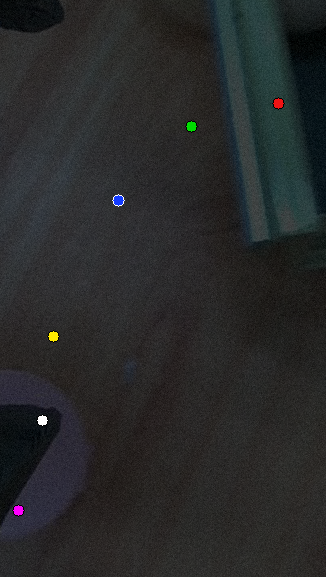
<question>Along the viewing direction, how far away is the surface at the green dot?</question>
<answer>Approximately 0.279m.</answer>
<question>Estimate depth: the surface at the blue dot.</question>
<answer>Approximately 0.270m.</answer>
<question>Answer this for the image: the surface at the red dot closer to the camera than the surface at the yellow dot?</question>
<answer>Yes.</answer>
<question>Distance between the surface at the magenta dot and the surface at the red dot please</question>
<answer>Approximately 0.152m.</answer>
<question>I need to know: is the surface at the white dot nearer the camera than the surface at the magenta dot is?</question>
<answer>Yes.</answer>
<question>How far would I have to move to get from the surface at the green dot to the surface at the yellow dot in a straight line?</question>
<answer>Approximately 0.101m.</answer>
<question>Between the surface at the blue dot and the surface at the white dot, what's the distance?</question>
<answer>Approximately 0.145m.</answer>
